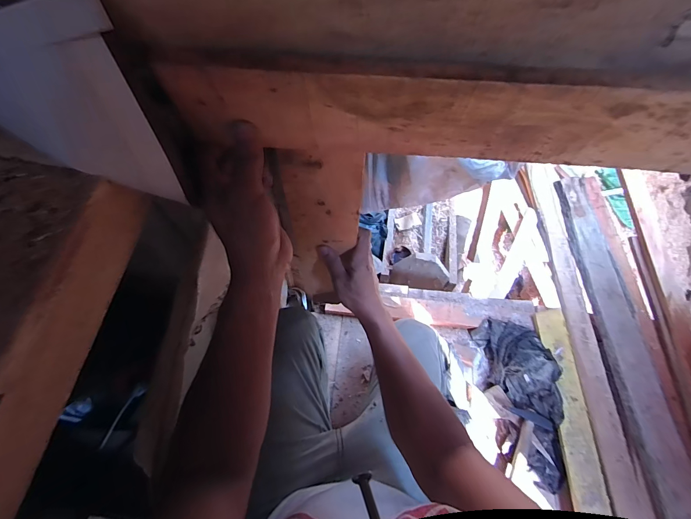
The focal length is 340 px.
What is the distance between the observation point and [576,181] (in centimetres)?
102.1

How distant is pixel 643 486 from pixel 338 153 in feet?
3.044

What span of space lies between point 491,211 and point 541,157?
1896 millimetres

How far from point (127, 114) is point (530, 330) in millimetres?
919

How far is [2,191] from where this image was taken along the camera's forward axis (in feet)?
0.676

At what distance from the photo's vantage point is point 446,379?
63.8cm

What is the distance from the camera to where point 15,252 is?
18.8cm

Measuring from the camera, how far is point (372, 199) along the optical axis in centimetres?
49.9

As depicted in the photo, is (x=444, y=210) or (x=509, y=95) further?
(x=444, y=210)

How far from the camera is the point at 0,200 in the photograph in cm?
20.3

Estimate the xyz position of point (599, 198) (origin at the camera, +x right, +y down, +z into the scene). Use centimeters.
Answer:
(73.6, -17.6, 98.7)

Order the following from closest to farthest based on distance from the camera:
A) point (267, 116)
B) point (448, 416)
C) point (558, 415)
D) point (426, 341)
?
1. point (267, 116)
2. point (448, 416)
3. point (426, 341)
4. point (558, 415)

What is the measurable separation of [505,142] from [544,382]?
0.731 meters

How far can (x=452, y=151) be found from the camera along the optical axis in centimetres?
28.6

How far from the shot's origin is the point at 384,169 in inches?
17.26

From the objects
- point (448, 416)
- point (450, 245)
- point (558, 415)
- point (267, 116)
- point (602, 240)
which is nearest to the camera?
point (267, 116)

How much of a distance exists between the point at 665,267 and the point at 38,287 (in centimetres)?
120.1

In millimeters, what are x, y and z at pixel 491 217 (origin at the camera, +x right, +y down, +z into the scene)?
(872, -252, 2037)

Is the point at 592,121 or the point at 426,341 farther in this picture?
the point at 426,341

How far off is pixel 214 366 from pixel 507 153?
0.317 meters

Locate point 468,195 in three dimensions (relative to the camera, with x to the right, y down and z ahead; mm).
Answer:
(705, -365, 1951)

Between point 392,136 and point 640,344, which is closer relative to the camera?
point 392,136

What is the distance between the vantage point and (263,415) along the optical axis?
35.0 centimetres
